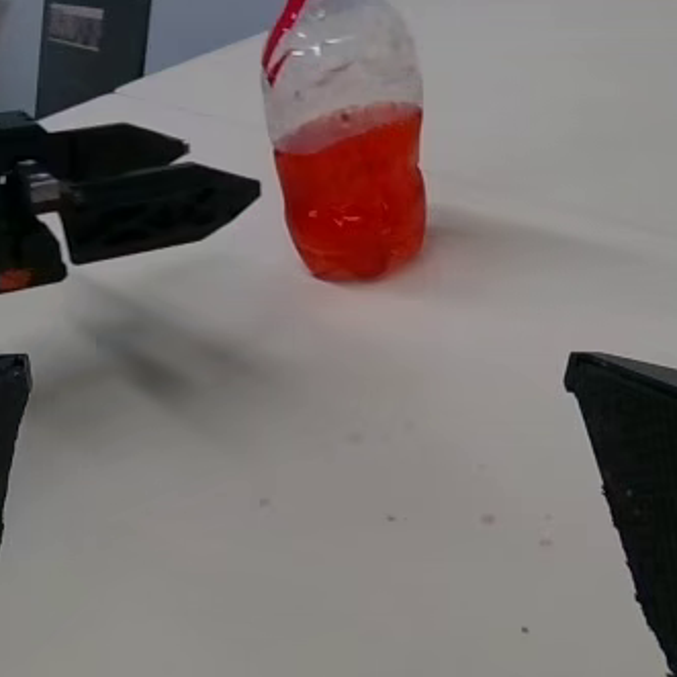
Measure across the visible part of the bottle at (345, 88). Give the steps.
Real size ≈ 6.6 cm
Edge pixels: (262, 91), (422, 86)
Size in the image = √((422 - 262)² + (91 - 86)²) = 160 px
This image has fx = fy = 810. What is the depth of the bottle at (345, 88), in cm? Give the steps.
Distance from the camera = focal length × real size / size in the image = 810 × 6.6 / 160 = 33.4 cm
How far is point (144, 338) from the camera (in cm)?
37.4
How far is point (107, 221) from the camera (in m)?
0.302
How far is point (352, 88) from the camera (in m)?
0.318
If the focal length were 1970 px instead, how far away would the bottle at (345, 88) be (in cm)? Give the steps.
Distance from the camera = focal length × real size / size in the image = 1970 × 6.6 / 160 = 81.3 cm
